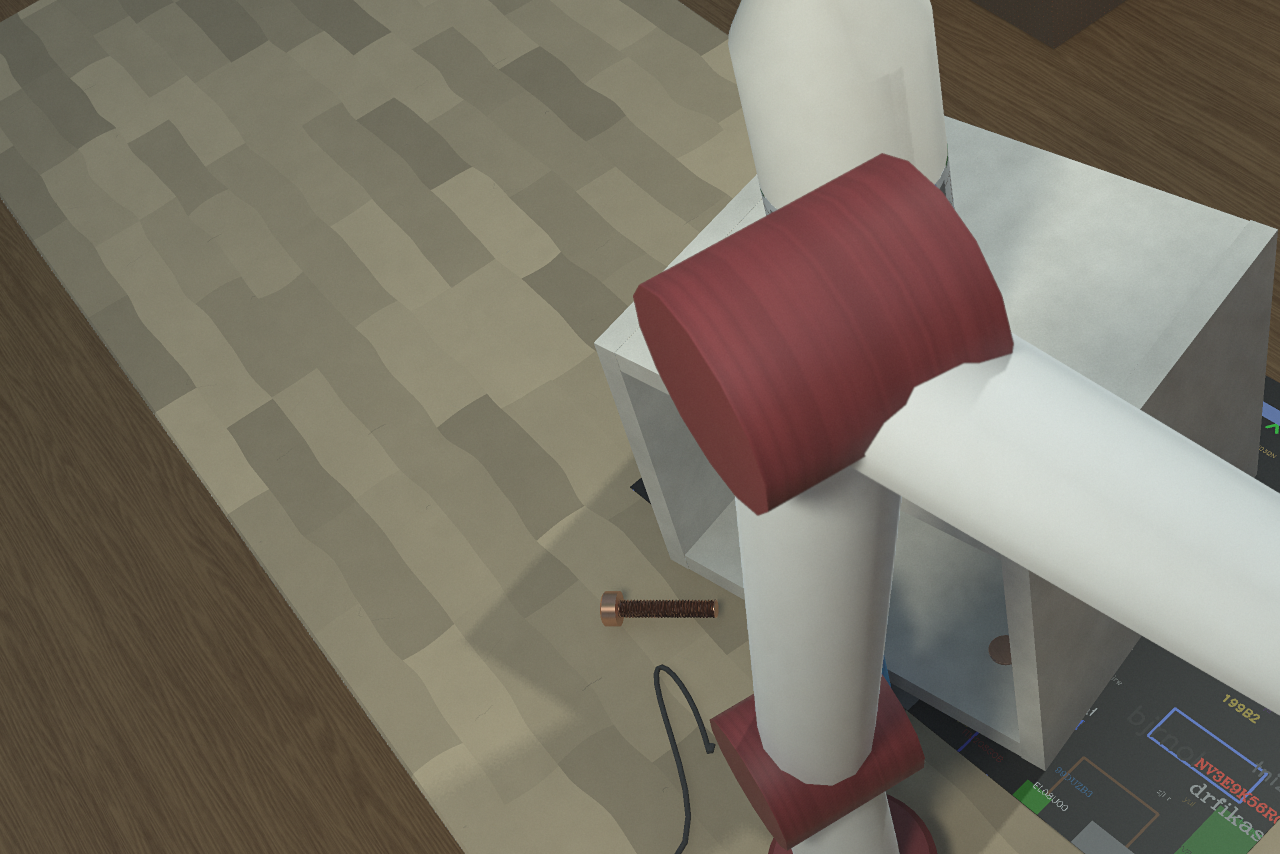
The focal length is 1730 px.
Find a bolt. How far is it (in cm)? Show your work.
Pixel: (651, 608)
Edge pixels: (600, 609), (718, 609)
Apparent size = 718 - 600 = 118 px
Physical size ~ 7.5 cm
Distance = focal length * physical size / apparent size = 1730 * 7.5 / 118 = 110.0 cm
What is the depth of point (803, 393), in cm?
44.3
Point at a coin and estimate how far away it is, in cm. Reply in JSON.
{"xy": [1000, 650], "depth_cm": 102.5}
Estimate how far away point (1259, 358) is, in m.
0.990
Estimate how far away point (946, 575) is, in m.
1.068
